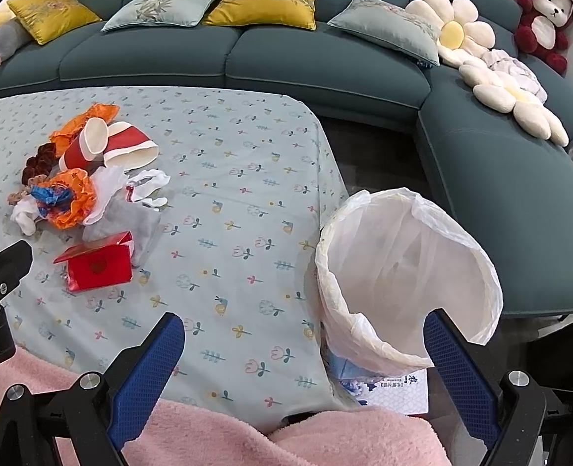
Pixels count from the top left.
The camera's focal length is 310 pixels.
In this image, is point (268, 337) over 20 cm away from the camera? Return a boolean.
true
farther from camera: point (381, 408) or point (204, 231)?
point (204, 231)
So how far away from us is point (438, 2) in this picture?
101.5 cm
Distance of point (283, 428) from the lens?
25.7 cm
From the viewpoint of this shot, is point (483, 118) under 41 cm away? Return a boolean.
false
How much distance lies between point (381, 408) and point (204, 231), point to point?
28.4 cm
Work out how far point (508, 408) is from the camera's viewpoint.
5.5 cm
